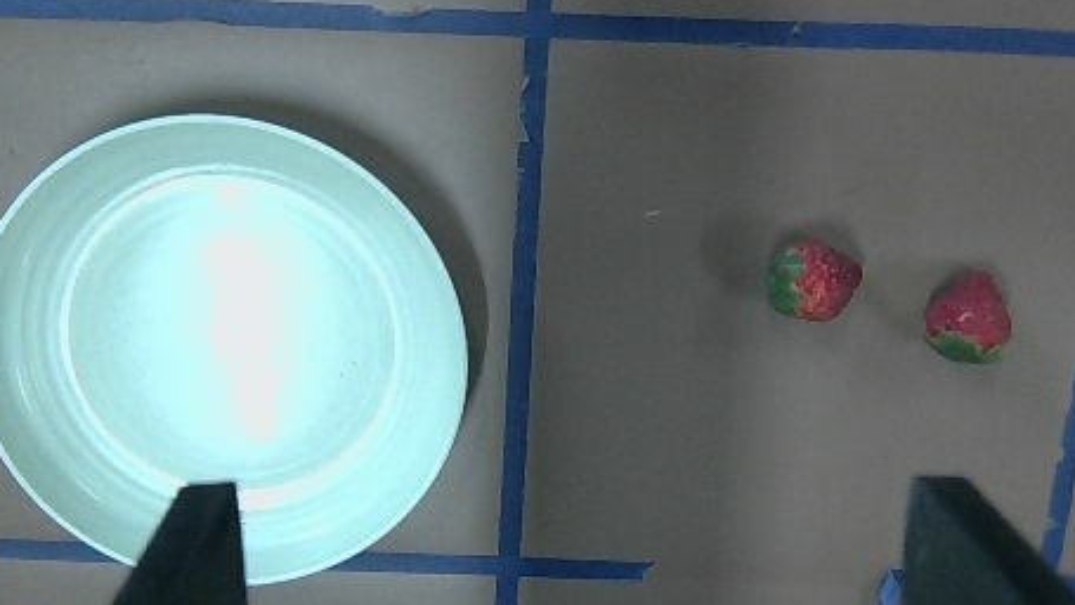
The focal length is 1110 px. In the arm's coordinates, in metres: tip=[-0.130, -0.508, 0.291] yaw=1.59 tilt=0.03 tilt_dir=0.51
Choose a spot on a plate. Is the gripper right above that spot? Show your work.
Plate: pixel (218, 346)
Where the gripper would land: (524, 170)
Offset right in the image ≈ -0.127 m
Offset up in the image ≈ -0.070 m
Image right, in the arm's axes = (cos(yaw), sin(yaw)) = (cos(1.59), sin(1.59)) = (-0.019, 1.000)
Image up, in the arm's axes = (-sin(yaw), cos(yaw)) = (-1.000, -0.019)
Move = offset right × image right + offset up × image up = -0.127 × (-0.019, 1.000) + (-0.070) × (-1.000, -0.019) = (0.072, -0.126) m
Goal = tip + move = (-0.130, -0.508) + (0.072, -0.126) = (-0.058, -0.634) m
Distance to move = √(0.072² + (-0.126)²) = 0.145 m
Lined up (within 0.02 m)? 0.145 ≥ 0.02, so no
